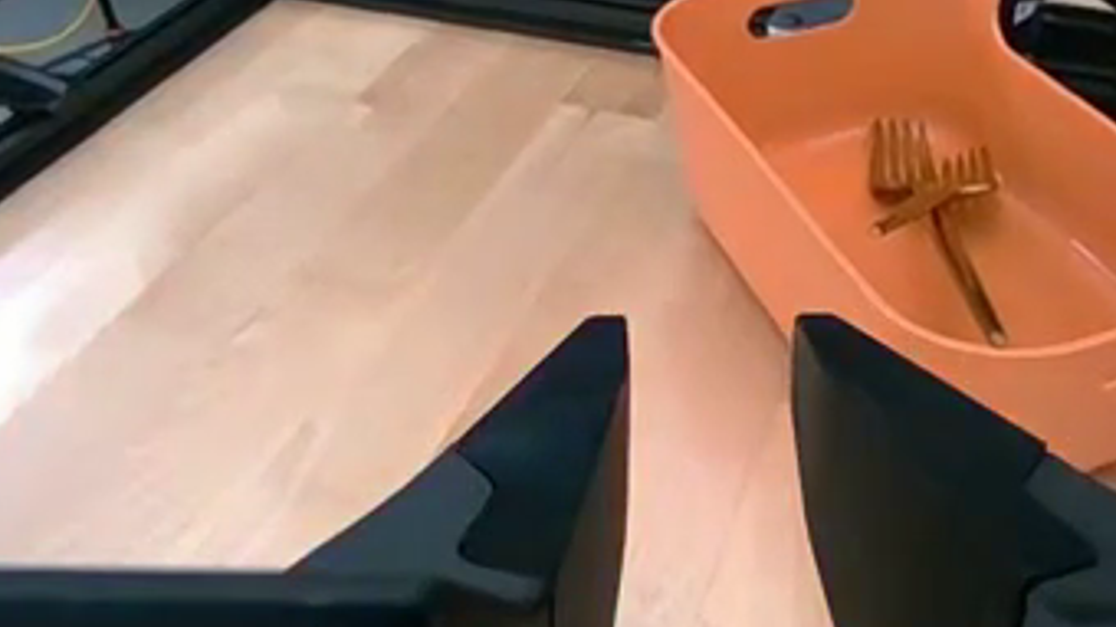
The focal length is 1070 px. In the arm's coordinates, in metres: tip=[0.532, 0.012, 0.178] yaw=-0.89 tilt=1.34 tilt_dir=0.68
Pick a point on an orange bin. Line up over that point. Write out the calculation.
Orange bin: at (1091, 274)
Spot straight below the gripper: below the image
Gap right in the image ≈ 0.156 m
Gap up in the image ≈ 0.211 m
Image right, in the arm's axes = (cos(yaw), sin(yaw)) = (cos(-0.89), sin(-0.89)) = (0.629, -0.777)
Image up, in the arm's axes = (-sin(yaw), cos(yaw)) = (0.777, 0.629)
Move = gap right × image right + gap up × image up = 0.156 × (0.629, -0.777) + 0.211 × (0.777, 0.629) = (0.262, 0.012) m
Target = tip + move = (0.532, 0.012) + (0.262, 0.012) = (0.794, 0.024) m
Length of the move = √(0.262² + 0.012²) = 0.262 m
Lined up before the move (within 0.02 m)? 0.262 ≥ 0.02, so no
